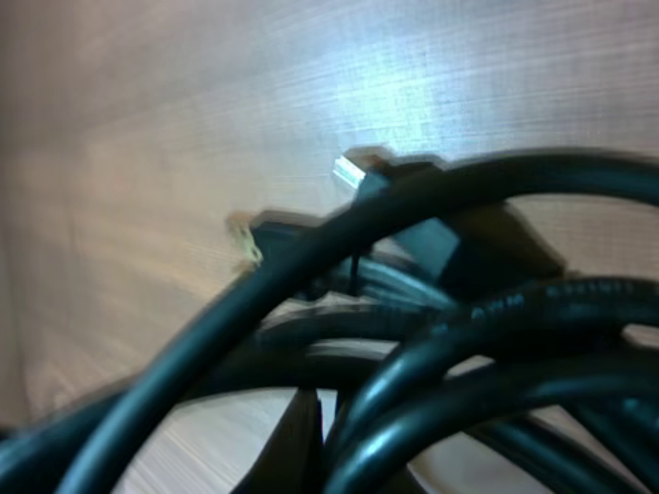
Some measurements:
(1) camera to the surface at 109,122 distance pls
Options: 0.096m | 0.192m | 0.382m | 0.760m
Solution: 0.382m
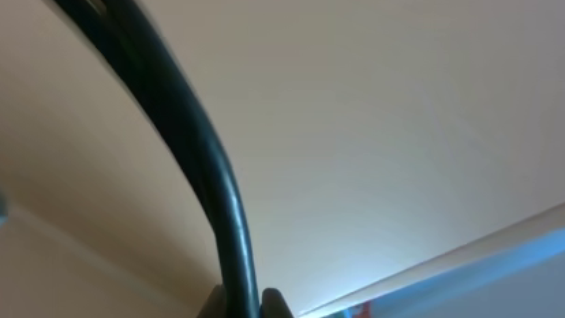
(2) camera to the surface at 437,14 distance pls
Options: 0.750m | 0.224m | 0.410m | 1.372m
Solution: 0.410m
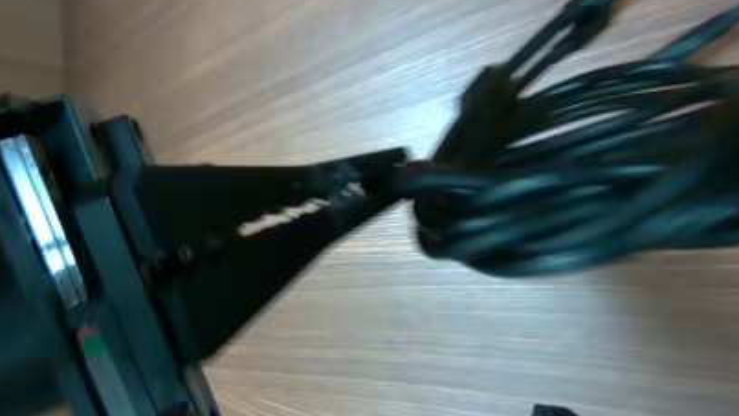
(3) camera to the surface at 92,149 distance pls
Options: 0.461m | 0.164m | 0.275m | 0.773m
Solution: 0.164m
